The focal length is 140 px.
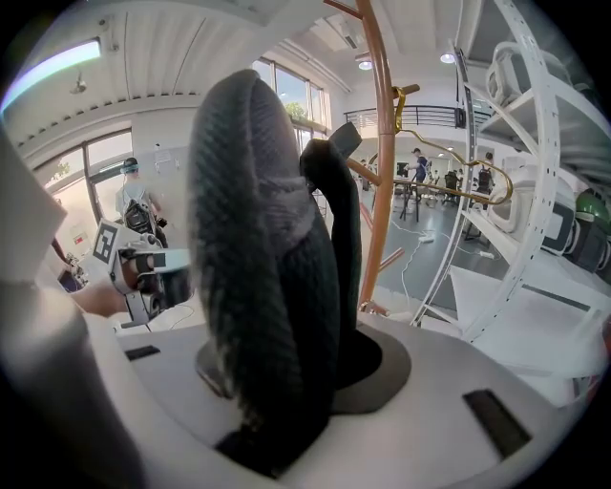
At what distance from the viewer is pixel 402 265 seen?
131.7 centimetres

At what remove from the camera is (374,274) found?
33.5 cm

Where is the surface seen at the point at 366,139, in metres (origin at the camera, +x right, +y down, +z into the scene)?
(2.593, -4.286, 5.169)

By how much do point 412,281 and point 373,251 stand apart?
1.158m

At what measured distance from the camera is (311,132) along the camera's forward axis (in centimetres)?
439.1

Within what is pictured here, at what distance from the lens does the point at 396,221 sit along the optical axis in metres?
2.454

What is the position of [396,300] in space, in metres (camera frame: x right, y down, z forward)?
(0.735, 0.486, 1.000)

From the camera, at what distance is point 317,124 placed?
4.473m

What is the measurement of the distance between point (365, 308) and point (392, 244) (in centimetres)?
170.1

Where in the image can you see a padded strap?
(263, 239)

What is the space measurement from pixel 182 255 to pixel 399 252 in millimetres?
455

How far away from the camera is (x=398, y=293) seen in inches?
39.35

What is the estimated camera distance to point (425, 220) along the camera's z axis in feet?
7.659

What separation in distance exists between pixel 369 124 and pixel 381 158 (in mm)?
6944

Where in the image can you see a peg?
[406, 90]

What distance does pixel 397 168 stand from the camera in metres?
3.977
